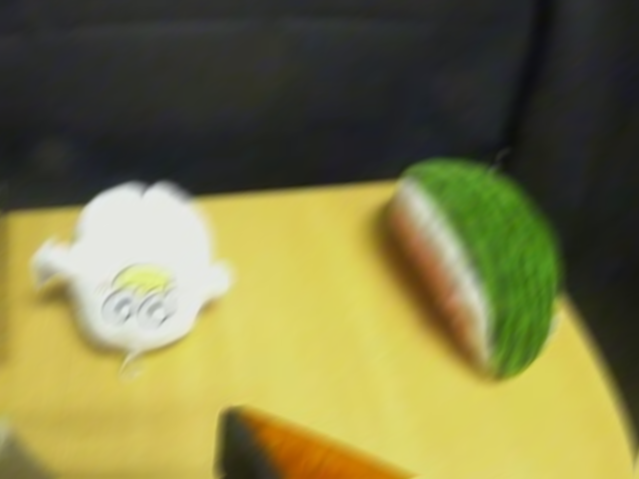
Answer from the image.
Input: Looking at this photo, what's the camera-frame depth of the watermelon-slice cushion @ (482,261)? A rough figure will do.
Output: About 50 centimetres.
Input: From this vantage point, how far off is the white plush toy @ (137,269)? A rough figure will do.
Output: Roughly 46 centimetres from the viewpoint.
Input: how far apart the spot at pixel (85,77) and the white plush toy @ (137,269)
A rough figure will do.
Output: Estimated: 37 centimetres.
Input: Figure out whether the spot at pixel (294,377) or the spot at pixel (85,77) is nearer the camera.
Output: Closer: the spot at pixel (294,377)
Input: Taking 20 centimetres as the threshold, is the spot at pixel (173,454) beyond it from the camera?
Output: yes
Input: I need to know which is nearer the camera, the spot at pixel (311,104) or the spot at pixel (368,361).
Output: It looks like the spot at pixel (368,361) is nearer.
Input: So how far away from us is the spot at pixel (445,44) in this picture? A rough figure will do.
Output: It's about 85 centimetres away.
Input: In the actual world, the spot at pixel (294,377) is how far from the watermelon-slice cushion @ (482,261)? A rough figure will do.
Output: Estimated: 23 centimetres.
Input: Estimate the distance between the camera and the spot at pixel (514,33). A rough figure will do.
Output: The depth is 90 centimetres.
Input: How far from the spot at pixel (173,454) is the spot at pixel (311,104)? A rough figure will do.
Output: Around 63 centimetres.
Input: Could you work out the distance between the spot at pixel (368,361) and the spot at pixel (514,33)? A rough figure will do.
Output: ~77 centimetres
